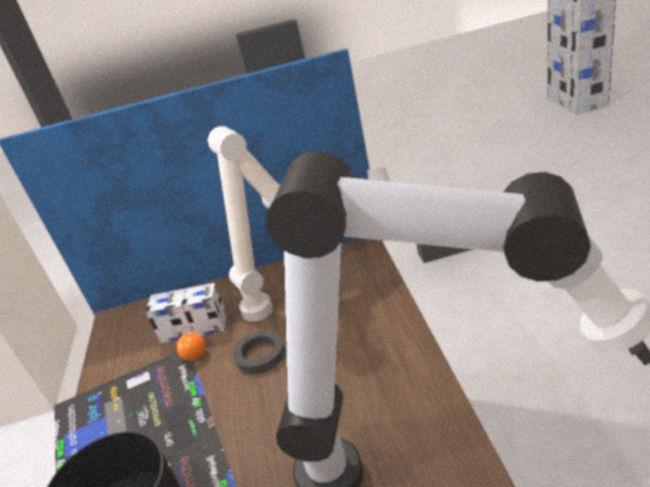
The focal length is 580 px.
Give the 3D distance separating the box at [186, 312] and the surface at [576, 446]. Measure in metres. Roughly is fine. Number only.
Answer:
1.2
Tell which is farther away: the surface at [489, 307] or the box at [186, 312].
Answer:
surface at [489, 307]
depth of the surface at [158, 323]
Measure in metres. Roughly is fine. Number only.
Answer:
1.4
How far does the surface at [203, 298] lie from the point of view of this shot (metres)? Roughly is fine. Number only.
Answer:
1.3
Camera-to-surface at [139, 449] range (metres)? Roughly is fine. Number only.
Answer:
1.0
